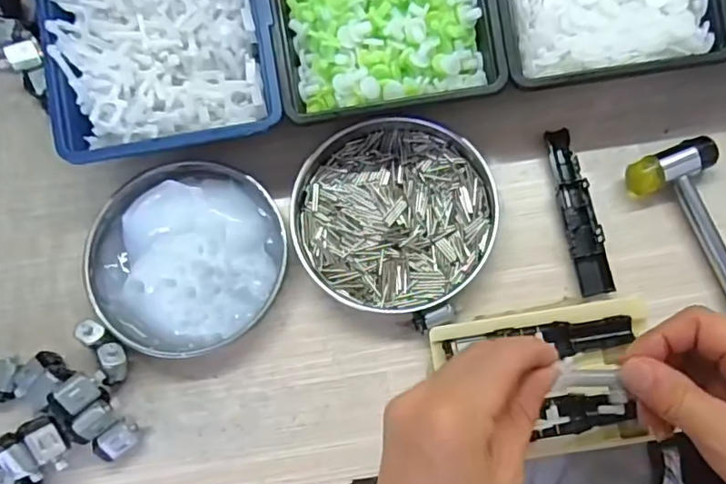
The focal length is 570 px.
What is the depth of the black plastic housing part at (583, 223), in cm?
39.2
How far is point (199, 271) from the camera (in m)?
0.365
